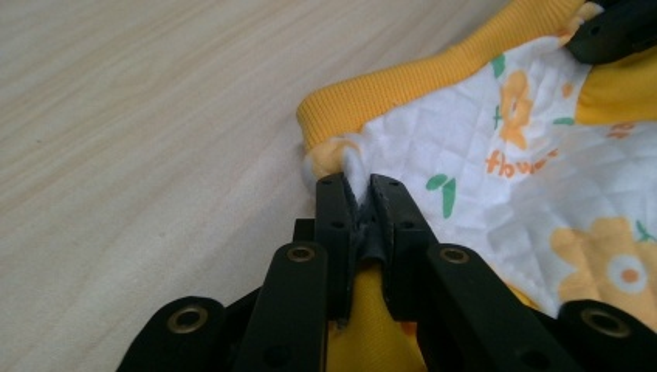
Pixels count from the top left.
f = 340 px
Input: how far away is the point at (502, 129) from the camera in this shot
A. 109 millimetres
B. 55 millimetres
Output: A
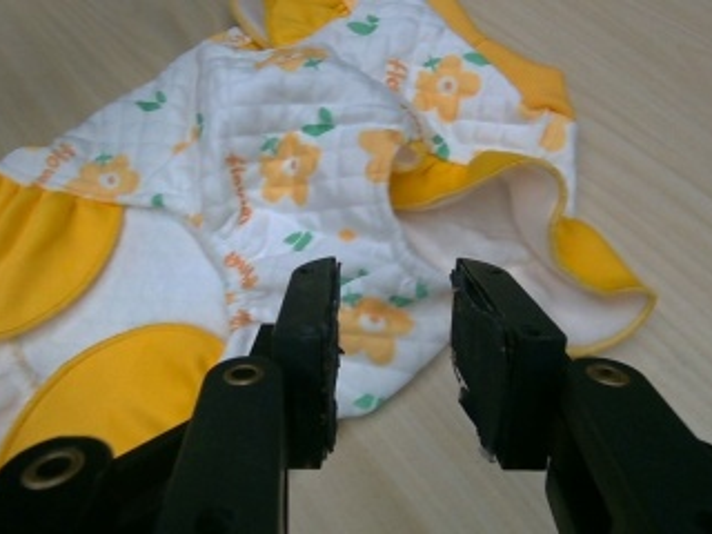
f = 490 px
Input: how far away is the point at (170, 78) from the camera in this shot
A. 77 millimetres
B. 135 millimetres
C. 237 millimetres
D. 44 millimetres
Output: C
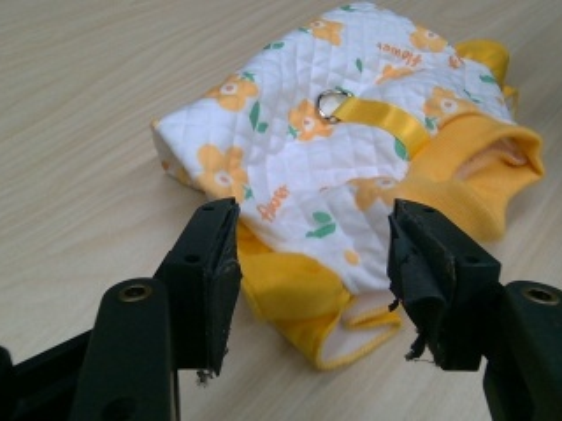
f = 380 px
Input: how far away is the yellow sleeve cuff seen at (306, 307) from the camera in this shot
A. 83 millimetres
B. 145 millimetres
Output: B
